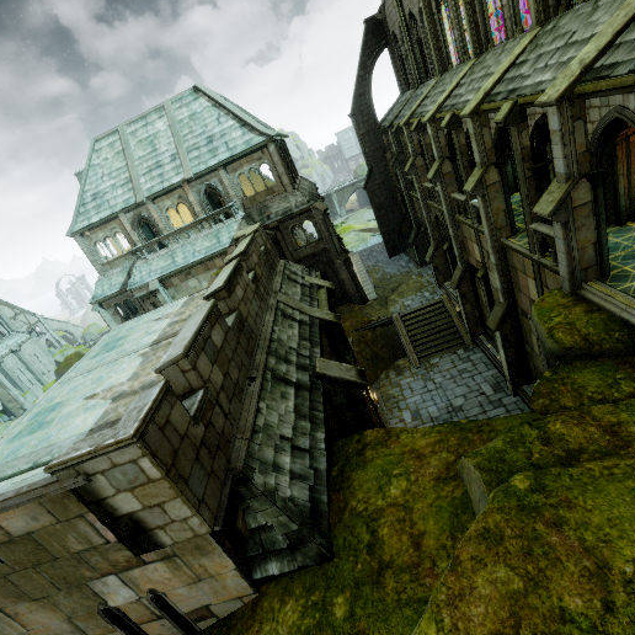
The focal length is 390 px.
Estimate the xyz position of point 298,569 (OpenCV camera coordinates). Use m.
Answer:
(-0.31, 4.07, 6.14)

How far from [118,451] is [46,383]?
59.5 metres

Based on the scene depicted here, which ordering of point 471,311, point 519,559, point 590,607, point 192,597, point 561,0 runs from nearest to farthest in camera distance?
point 590,607 → point 519,559 → point 192,597 → point 561,0 → point 471,311

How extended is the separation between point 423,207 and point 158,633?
28067 mm

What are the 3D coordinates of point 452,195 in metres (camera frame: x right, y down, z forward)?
(7.46, -6.73, 22.22)

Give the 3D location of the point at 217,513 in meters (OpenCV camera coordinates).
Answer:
(-1.55, 3.05, 5.93)

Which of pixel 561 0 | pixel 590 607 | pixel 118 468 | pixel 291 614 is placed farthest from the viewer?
pixel 561 0

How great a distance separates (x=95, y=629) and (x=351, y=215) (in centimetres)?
6768

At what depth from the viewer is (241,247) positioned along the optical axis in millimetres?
14158

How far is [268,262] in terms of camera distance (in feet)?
54.3

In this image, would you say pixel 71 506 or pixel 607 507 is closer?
pixel 607 507

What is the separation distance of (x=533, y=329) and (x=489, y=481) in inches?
595

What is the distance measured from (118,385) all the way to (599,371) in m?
13.6

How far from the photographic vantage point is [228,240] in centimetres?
3048

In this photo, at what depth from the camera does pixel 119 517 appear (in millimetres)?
5469

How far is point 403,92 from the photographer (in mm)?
36405

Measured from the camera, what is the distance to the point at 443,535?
5.47 m

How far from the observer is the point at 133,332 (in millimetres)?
17474

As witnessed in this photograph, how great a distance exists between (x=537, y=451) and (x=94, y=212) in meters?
36.8

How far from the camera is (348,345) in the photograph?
64.2ft

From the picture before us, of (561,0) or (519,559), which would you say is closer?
(519,559)

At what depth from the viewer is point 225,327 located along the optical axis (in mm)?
9212

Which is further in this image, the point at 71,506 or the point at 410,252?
the point at 410,252
